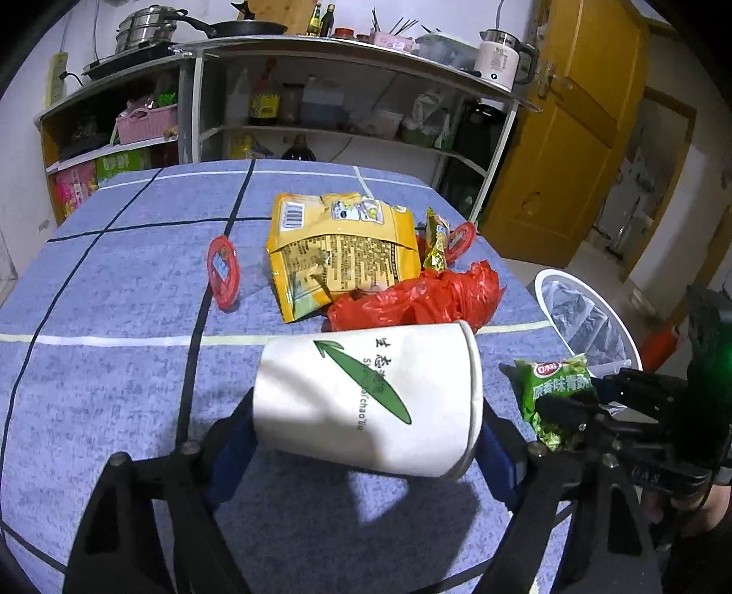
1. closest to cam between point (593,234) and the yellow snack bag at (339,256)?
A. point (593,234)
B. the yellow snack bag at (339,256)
B
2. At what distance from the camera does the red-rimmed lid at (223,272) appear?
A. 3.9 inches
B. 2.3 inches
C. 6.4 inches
C
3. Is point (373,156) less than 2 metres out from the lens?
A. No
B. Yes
B
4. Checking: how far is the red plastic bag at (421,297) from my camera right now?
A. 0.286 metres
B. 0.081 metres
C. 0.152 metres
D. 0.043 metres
C
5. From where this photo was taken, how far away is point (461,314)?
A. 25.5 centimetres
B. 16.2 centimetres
B
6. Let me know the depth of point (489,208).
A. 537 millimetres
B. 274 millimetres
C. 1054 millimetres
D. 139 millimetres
C
